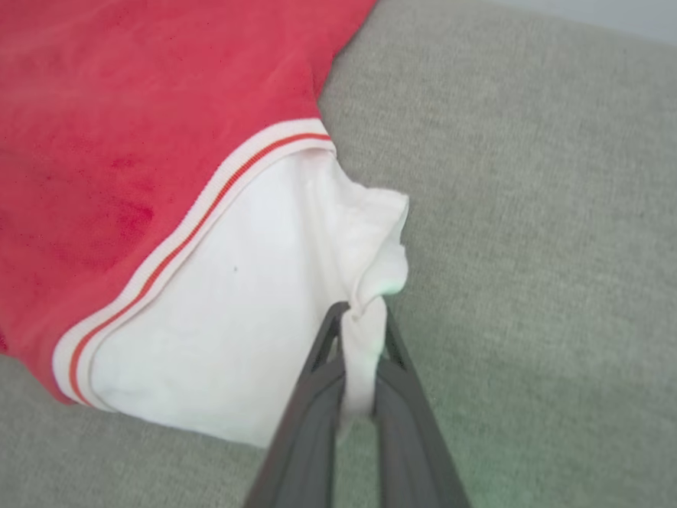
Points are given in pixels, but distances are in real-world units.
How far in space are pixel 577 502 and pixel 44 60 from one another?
0.325 metres

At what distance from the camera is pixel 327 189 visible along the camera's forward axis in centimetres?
14.3

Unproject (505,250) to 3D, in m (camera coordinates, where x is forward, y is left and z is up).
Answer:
(0.161, -0.071, 0.001)

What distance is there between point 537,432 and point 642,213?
0.356 feet

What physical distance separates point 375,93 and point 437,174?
5.8 centimetres

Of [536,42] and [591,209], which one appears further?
[536,42]

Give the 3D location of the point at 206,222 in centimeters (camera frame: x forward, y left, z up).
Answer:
(15.2, 5.2, 1.3)

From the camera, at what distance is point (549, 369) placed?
5.61 inches

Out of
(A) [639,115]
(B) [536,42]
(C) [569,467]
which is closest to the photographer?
(C) [569,467]

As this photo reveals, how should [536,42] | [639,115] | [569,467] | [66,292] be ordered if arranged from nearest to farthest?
[569,467] < [66,292] < [639,115] < [536,42]

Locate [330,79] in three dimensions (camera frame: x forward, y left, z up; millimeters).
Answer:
(204, 5, 94)

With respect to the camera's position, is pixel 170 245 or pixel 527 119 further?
pixel 527 119

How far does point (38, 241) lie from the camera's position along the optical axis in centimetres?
16.1

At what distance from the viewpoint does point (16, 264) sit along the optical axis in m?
0.159

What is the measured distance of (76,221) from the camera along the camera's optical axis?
0.545ft

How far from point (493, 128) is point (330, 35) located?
10.3 cm

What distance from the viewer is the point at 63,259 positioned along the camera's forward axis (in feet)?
0.525

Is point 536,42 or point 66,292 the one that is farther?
point 536,42

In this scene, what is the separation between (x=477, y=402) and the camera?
5.52 inches

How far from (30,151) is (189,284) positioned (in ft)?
0.377

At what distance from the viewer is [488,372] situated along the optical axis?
0.143 metres

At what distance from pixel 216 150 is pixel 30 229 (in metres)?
0.085

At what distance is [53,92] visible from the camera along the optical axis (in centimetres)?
19.7
